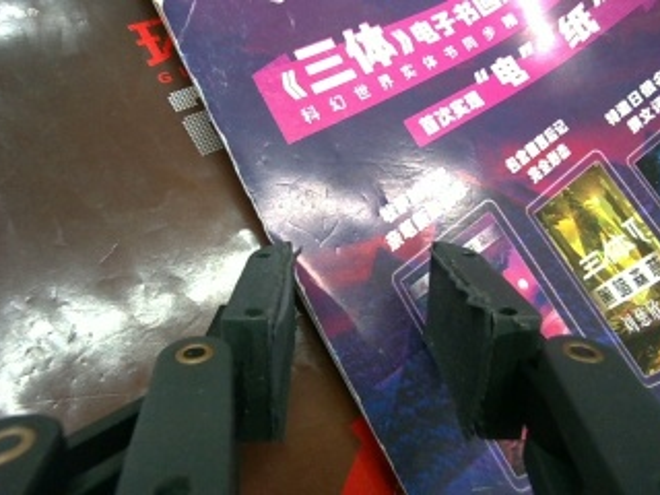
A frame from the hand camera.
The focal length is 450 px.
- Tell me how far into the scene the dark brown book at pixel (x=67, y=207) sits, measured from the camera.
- about 10.9 cm
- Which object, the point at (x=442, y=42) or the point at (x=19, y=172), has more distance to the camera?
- the point at (x=442, y=42)
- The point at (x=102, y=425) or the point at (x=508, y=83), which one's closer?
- the point at (x=102, y=425)
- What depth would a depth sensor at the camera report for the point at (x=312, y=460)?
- about 10.1 cm
